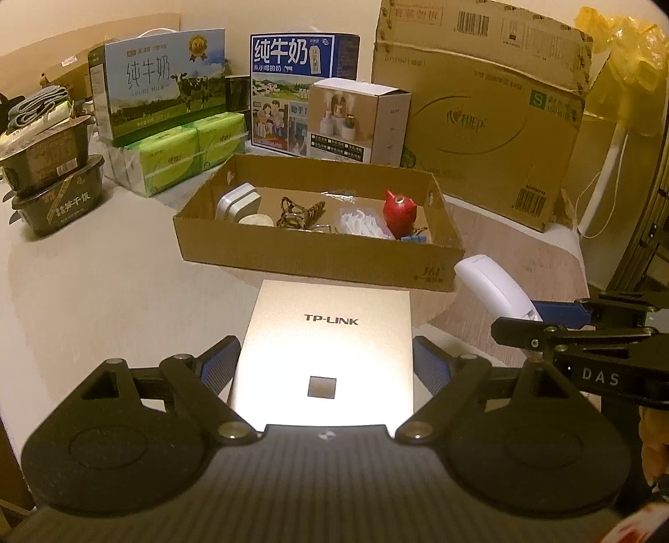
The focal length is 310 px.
As far as I can tell, the white charger at pixel (236, 203) is 373 millimeters from the camera.
The vector from the big cardboard box at pixel (494, 125) to the open cardboard tray at pixel (293, 255) has a length of 409 millimeters.
Given the remote at pixel (489, 284) and the small white carton at pixel (356, 121), the farther one from the lens is the small white carton.
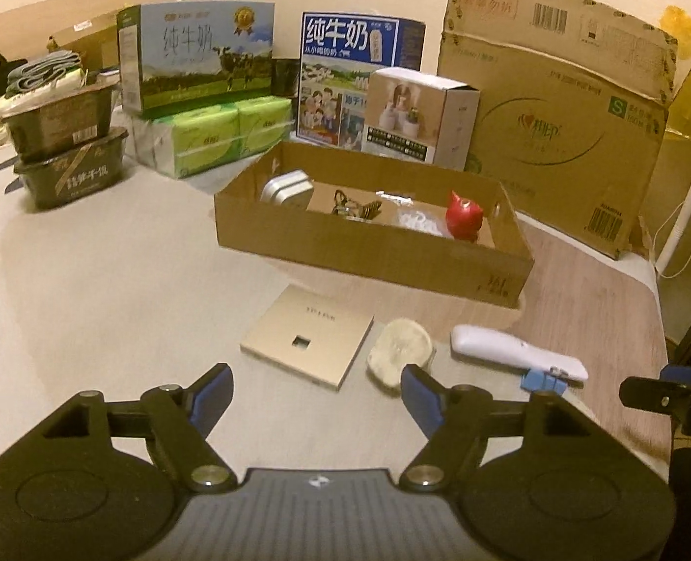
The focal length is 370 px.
As far as I can tell, the gold square panel at pixel (306, 336) is 294 millimeters from the camera.
The vector from the white box at pixel (419, 115) to the shallow cardboard tray at pixel (368, 250) has a length of 247 millimeters.
Given the shallow cardboard tray at pixel (368, 250) and the white remote-like stick at pixel (517, 353), the farther one from the lens is the shallow cardboard tray.
